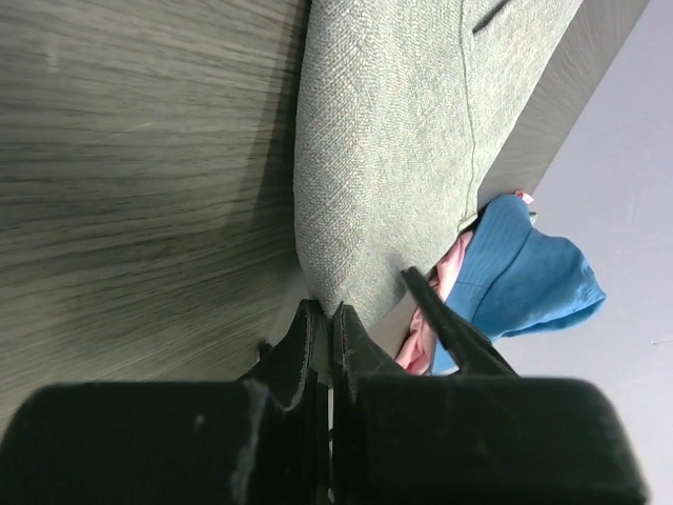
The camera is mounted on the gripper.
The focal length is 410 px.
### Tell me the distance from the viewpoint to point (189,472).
Approx. 29 millimeters.

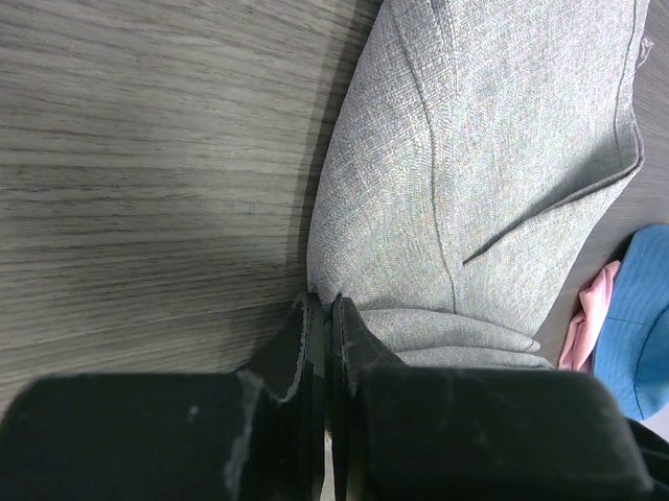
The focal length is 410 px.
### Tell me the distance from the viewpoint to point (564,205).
Approx. 240 millimeters.

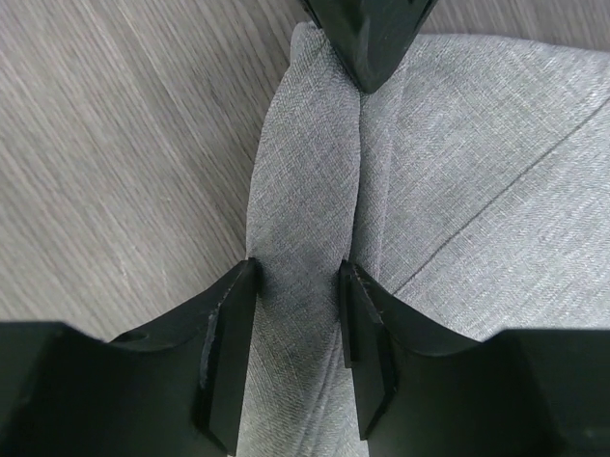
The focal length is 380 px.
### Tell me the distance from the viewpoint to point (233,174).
Approx. 147 millimeters.

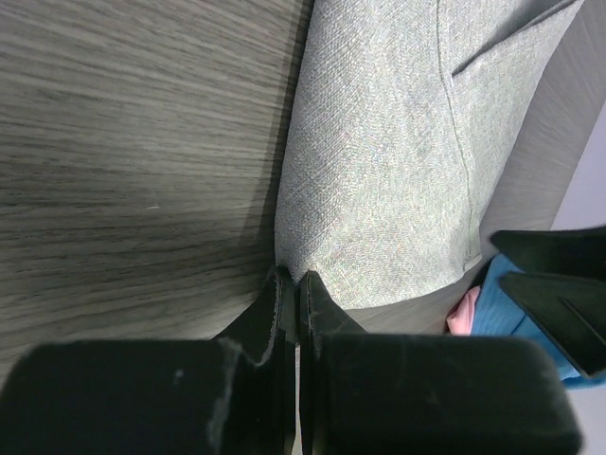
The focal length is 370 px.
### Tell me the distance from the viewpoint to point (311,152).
Approx. 137 millimeters.

